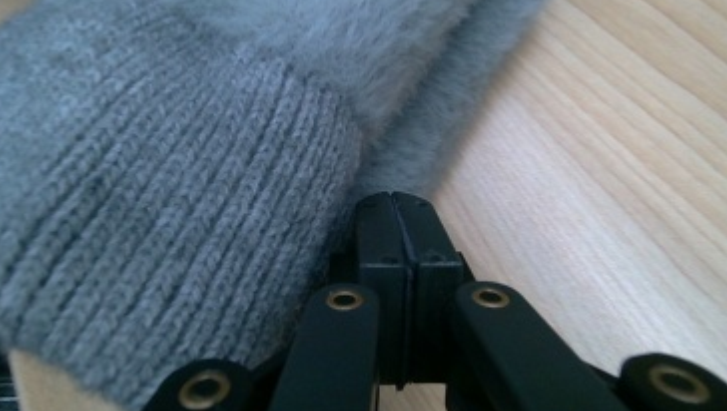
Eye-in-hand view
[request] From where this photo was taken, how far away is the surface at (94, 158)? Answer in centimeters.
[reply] 7.5 cm
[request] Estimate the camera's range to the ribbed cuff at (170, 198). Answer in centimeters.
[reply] 7.9 cm
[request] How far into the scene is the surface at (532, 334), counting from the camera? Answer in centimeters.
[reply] 6.2 cm
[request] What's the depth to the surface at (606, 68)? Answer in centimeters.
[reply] 14.3 cm
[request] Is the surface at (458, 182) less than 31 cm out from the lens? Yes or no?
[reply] yes
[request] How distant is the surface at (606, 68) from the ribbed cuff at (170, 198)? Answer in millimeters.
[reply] 139 mm
